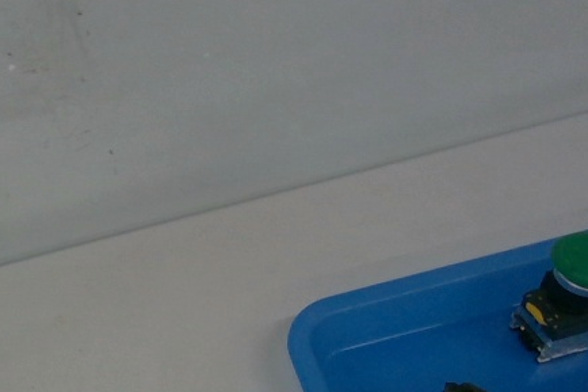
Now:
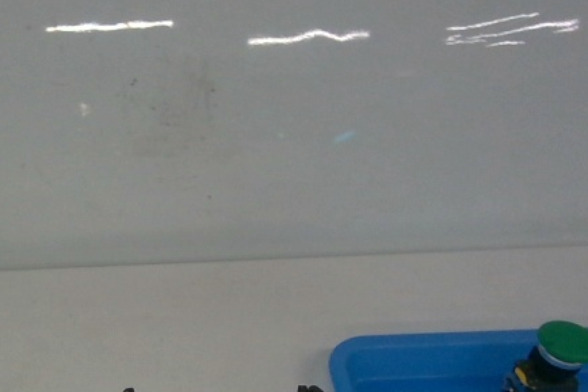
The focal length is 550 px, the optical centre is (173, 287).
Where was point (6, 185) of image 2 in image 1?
out of view
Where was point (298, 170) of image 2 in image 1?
[213, 95]
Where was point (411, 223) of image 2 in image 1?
[363, 133]
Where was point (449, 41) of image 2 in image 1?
out of view
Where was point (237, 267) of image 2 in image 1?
[164, 232]
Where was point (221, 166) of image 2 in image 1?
[116, 110]
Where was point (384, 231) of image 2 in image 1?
[333, 149]
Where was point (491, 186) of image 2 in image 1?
[452, 67]
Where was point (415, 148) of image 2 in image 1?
[351, 38]
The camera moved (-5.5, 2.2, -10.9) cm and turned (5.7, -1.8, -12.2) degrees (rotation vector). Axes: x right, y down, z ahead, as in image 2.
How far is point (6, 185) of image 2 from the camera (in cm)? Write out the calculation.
Same point in image 1: out of view, so can't triangulate
Depth by eye ≈ 57.8 cm
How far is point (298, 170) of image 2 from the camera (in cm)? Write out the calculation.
Same point in image 1: (213, 95)
Lens distortion: small
With the camera's turn undone = (213, 95) rotated by (-5.7, 1.8, 12.2) degrees = (262, 168)
Disparity in x = 262 − 298 = -36 px
Pixels from centre = 262 − 173 = 89 px
Depth = (focal length × move right − pixels from centre × move ahead) ÷ disparity = (550 × (-5.5) − 89 × (-10.9)) ÷ (-36) = (-3025 − (-970.1)) ÷ (-36) = -2054.9 ÷ (-36) = 57.1 cm
